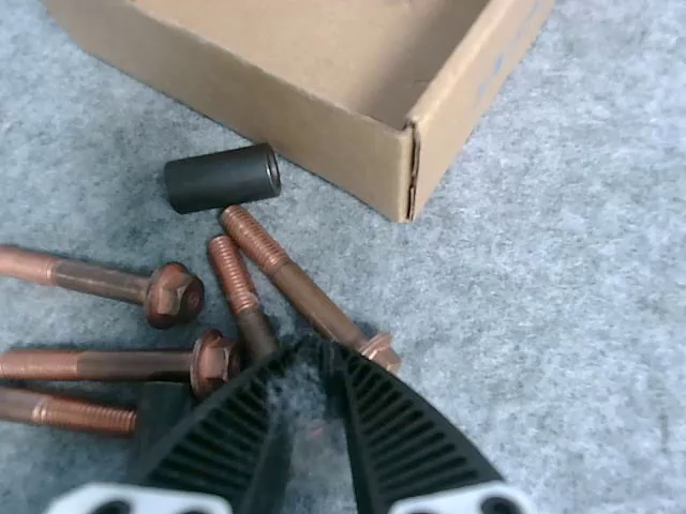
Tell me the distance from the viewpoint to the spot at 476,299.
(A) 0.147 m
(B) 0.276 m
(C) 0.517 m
(A)
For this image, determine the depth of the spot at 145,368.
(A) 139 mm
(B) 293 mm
(A)
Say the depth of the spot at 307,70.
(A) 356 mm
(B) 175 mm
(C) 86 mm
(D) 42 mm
(B)
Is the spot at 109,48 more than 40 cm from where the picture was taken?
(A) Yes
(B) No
(B)
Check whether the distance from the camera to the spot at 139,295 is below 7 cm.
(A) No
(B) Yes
(A)
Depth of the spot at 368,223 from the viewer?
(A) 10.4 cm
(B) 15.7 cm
(B)
